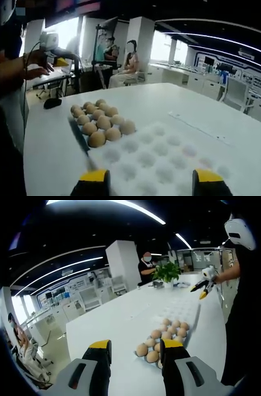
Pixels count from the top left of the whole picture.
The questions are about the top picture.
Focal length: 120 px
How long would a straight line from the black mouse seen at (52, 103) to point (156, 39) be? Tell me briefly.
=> Looks like 5.761 m.
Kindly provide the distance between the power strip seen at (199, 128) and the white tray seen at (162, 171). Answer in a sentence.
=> They're about 0.294 m apart.
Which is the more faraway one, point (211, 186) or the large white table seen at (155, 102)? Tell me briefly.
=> Probably the large white table seen at (155, 102).
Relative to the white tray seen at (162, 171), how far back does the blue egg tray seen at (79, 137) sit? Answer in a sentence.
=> That's about 0.124 m.
